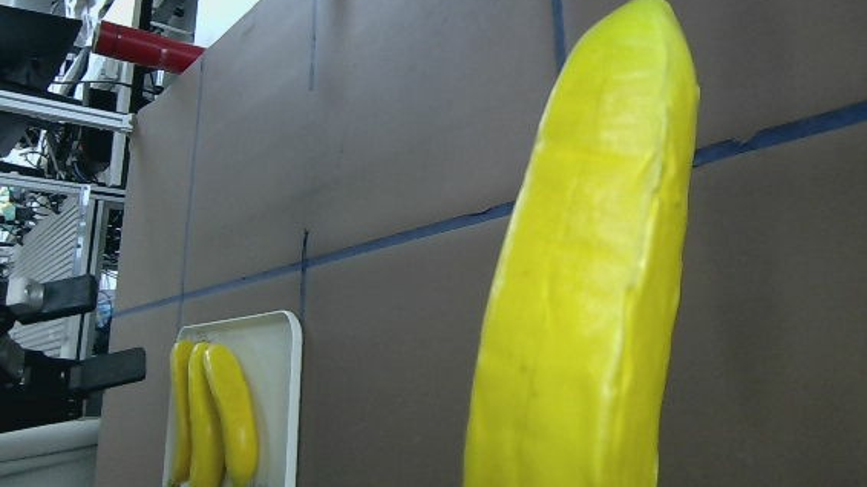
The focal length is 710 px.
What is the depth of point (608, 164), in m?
0.124
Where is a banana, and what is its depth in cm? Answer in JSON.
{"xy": [181, 349], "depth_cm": 95.4}
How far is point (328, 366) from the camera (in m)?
0.699
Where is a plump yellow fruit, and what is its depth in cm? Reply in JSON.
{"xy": [570, 379], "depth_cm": 11.0}
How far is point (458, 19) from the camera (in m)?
0.622
